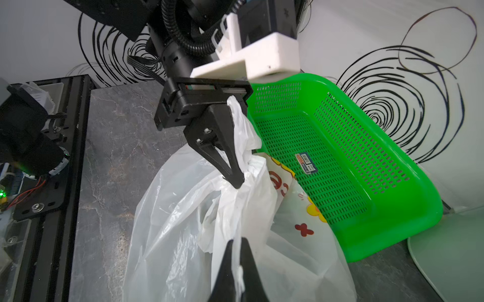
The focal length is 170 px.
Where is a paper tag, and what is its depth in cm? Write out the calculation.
Pixel: (305, 160)
Edges: (300, 152), (312, 173)
Size in the image = sqrt((312 - 300)^2 + (173 - 152)^2) = 24 px
True size ≈ 5.4 cm
Distance = focal length * true size / size in the image = 170 * 5.4 / 24 = 38.3 cm
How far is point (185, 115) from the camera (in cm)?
15.0
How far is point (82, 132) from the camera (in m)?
0.40
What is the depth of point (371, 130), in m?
0.35
